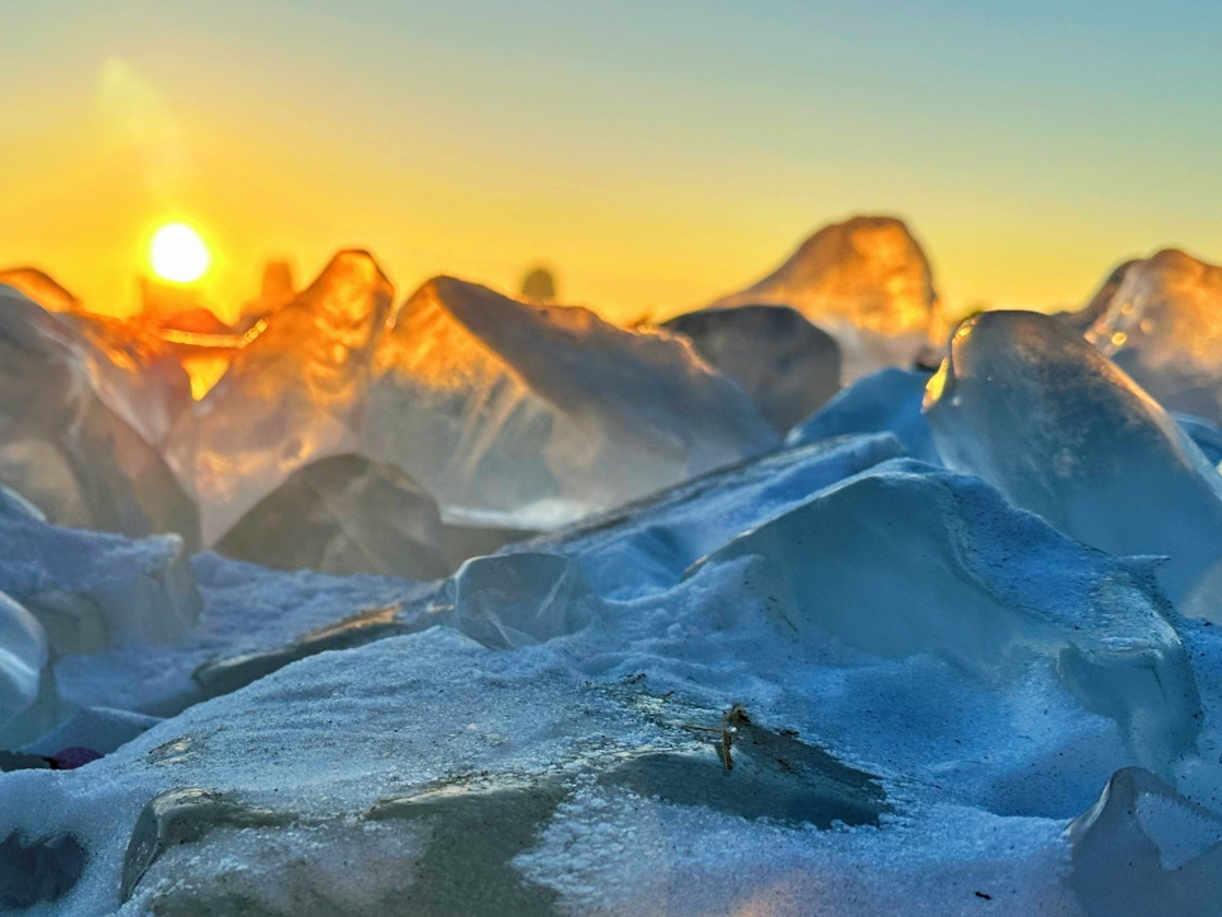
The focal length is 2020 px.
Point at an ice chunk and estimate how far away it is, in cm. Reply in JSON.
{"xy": [974, 596], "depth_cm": 108.3}
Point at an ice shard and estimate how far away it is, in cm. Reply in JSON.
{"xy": [543, 409], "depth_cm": 190.7}
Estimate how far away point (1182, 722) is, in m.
1.01
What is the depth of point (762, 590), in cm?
112.7
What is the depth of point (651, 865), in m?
0.87
